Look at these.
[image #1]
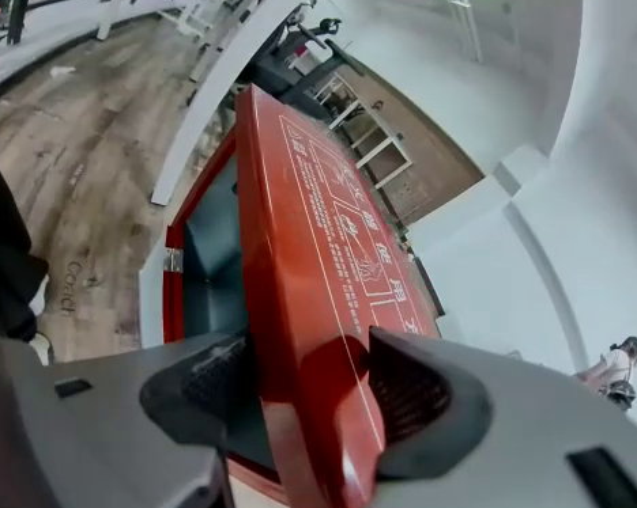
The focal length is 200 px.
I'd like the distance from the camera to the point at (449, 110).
Roughly 2.42 m.
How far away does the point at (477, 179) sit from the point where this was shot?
Roughly 2.27 m.
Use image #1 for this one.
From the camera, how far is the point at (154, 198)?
Roughly 0.53 m.
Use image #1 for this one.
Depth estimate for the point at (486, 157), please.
Roughly 2.13 m.
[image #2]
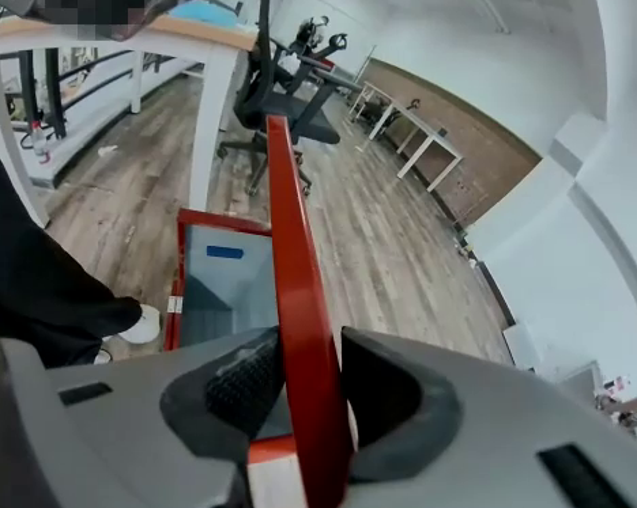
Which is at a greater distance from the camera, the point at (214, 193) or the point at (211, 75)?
The point at (214, 193).
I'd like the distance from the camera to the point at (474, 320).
Roughly 1.51 m.
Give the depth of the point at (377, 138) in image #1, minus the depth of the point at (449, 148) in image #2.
1.10 m.
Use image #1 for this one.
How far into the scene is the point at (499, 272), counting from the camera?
Roughly 2.02 m.
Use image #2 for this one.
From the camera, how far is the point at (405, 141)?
Roughly 3.29 m.
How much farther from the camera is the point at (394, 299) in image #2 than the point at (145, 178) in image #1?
0.64 m.
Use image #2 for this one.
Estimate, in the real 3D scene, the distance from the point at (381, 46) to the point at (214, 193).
Roughly 5.91 m.
